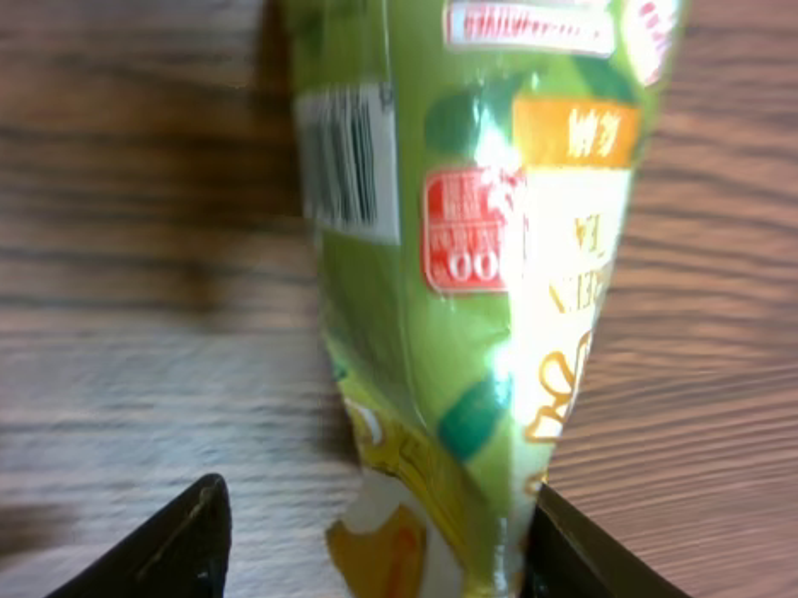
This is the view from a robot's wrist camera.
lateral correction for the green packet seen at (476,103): Right.
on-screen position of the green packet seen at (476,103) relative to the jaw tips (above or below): Above.
